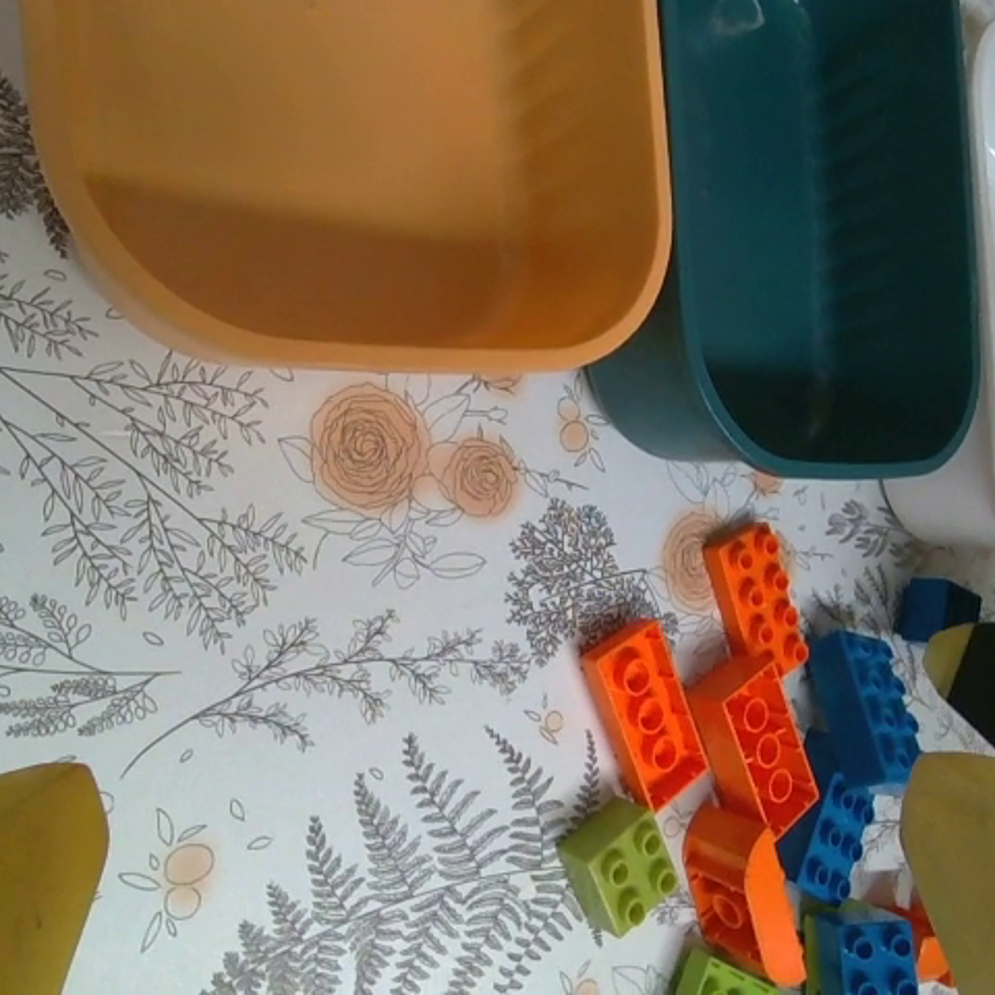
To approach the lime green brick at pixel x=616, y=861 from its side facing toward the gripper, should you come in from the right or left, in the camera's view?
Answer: Left.
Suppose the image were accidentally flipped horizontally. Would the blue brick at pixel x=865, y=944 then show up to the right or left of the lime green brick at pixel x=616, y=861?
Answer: Left.
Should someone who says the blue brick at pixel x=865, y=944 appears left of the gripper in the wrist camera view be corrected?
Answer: Yes.
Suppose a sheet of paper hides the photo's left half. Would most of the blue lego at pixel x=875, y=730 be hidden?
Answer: No.
